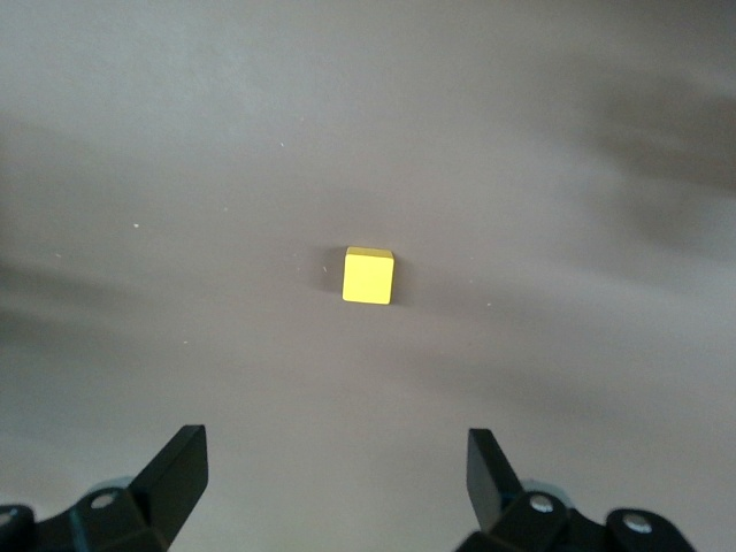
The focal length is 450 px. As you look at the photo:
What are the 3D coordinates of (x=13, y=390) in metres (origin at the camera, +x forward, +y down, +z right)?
(0.552, 0.141, -0.448)

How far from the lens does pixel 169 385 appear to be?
547mm

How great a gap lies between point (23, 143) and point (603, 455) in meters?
0.772

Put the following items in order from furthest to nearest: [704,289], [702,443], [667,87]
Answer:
[702,443] → [704,289] → [667,87]

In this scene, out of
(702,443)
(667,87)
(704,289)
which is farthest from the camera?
(702,443)

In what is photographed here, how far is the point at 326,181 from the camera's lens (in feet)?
1.586

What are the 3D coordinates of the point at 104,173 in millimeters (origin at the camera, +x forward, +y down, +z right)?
(485, -115, -293)

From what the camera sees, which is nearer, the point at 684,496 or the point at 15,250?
the point at 15,250

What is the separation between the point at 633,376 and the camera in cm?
53.2

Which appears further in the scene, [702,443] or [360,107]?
[702,443]

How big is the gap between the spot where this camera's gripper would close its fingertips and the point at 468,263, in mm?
368

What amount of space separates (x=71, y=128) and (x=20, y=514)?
1.590ft

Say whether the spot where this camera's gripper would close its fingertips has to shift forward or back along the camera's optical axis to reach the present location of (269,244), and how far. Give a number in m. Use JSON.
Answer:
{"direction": "forward", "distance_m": 0.337}

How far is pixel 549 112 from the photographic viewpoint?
46.2 cm

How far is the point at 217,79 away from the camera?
1.510ft

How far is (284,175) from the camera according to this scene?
483mm

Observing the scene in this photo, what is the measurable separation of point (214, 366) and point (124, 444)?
169mm

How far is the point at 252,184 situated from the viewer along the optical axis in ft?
1.594

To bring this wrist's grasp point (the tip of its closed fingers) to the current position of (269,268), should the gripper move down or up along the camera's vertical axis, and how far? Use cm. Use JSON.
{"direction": "up", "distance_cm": 7.0}

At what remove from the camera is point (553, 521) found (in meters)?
0.098

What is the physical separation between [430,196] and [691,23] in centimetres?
30.6

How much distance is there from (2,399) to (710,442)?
2.918ft

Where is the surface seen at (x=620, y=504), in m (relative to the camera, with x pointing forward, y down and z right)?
(0.576, 0.296, 0.326)

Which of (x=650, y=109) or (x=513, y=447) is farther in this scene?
(x=513, y=447)

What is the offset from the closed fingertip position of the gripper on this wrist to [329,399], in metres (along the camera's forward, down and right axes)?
(0.383, 0.090, -0.040)

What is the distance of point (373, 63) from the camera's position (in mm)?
454

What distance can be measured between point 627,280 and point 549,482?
0.277m
